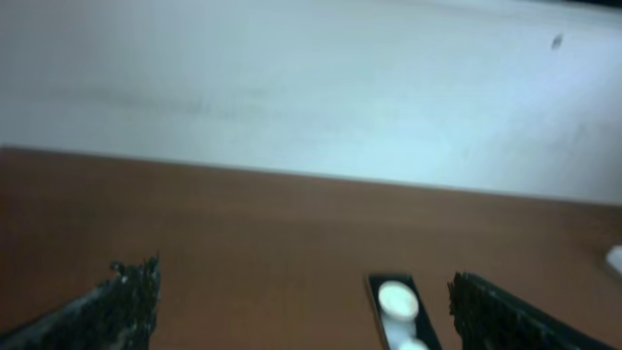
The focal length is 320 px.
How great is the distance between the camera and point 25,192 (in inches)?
20.79

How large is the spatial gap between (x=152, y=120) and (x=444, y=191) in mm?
642

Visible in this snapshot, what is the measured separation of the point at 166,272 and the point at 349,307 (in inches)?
10.14

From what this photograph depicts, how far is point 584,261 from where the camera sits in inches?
22.95

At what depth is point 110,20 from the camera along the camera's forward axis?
520 millimetres

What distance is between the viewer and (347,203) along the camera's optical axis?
63.0 cm

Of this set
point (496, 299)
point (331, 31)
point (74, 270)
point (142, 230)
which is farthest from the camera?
point (331, 31)

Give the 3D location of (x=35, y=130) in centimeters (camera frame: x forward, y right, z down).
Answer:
(61.6, -54.4, -8.8)

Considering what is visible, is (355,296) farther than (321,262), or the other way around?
(321,262)

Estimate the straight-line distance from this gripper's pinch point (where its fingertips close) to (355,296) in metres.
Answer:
0.384

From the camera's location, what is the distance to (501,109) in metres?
0.632

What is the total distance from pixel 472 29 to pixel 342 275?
18.78 inches

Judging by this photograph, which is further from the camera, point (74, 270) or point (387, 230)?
point (387, 230)

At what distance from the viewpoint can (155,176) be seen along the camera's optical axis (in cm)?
61.6

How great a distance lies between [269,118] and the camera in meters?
0.623

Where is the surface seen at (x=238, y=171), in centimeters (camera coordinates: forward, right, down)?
(66.9, -15.4, -0.8)

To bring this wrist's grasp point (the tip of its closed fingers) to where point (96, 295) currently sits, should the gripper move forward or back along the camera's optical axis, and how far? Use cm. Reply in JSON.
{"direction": "back", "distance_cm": 2.2}

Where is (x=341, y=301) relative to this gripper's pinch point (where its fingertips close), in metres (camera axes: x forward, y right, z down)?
(0.342, 0.043, 0.141)

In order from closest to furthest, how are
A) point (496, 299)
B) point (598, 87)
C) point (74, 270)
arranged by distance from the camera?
1. point (496, 299)
2. point (74, 270)
3. point (598, 87)

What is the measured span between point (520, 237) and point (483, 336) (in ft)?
2.138

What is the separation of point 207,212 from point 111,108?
28.2 centimetres

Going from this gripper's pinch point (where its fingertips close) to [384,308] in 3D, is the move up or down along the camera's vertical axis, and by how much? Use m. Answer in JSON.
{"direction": "down", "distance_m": 0.149}

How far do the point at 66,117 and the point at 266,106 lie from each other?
38.8 cm

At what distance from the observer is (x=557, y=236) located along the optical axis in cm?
63.5

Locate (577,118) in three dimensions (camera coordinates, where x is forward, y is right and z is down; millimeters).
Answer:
(649, 554, -119)

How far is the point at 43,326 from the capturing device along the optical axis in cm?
6.2

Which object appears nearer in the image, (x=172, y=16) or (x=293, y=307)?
(x=293, y=307)
